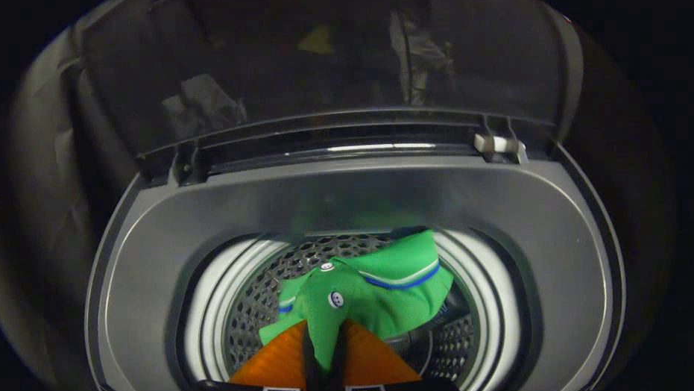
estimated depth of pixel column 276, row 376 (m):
0.067
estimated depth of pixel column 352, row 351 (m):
0.091
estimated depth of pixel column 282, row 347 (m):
0.092
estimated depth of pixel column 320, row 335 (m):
0.102
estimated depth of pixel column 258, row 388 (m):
0.052
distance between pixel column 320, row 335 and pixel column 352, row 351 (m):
0.020
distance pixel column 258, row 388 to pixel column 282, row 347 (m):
0.041
